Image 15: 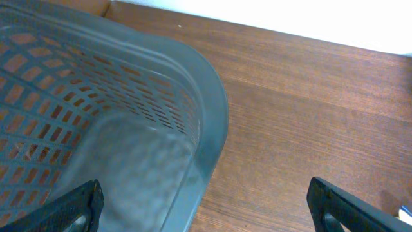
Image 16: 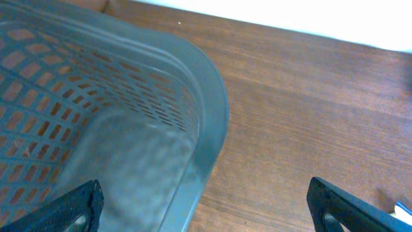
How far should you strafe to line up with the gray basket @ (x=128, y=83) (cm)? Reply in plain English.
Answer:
9.8 centimeters left.
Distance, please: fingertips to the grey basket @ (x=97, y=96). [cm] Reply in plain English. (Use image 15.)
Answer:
I estimate 35.0 centimeters.
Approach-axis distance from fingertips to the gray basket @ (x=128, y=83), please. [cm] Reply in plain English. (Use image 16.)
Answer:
About 18.3 centimeters, forward only.
